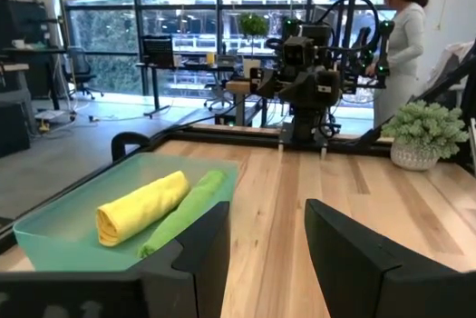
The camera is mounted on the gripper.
I'm aiming for the green towel near 180,218: left or right from here? left
is the yellow towel near 126,214 more right than the gripper fingers no
Forward gap along the gripper's axis between gripper tips and the green towel near 180,218? Report lengths in mm. 213 mm
Would the yellow towel near 126,214 remain out ahead of the end effector after it moves 100 mm forward? yes
Per the end effector's camera, does it need to go up or down to point at the yellow towel near 126,214? down
